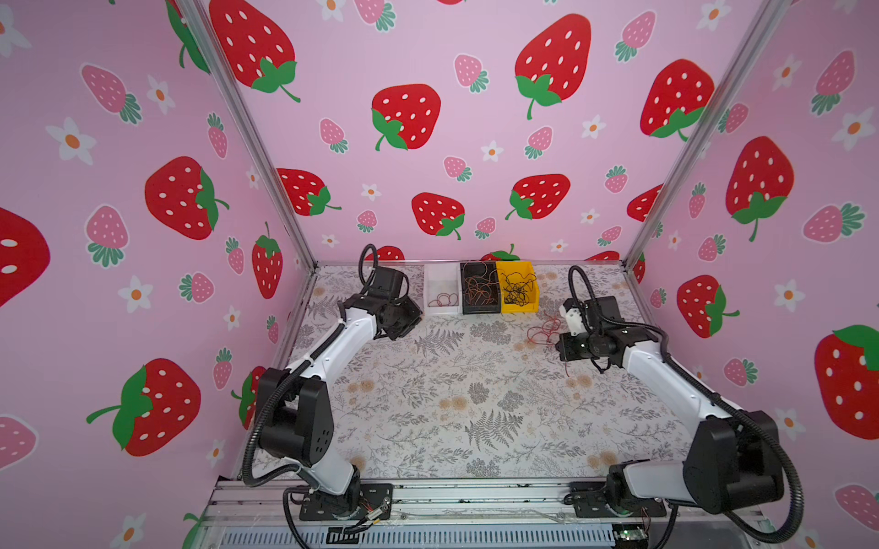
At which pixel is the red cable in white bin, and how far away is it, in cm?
(441, 299), 111.1 cm
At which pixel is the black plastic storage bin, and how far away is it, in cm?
(479, 282), 113.7 cm
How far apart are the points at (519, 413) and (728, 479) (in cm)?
50.6
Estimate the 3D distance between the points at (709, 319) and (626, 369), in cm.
46.2
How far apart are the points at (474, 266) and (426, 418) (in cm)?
54.1
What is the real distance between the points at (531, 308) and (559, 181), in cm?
40.1
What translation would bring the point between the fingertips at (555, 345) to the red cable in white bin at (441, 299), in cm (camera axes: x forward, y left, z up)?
22.5, 31.0, 12.0
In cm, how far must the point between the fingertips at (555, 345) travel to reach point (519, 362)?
13.8
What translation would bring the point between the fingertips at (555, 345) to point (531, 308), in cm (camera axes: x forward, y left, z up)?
17.8, 2.1, 9.3
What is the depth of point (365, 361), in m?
0.983
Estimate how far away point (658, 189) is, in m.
1.047
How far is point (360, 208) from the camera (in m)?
1.095
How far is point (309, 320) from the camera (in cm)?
108.0
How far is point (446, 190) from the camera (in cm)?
104.5
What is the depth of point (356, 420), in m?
0.877
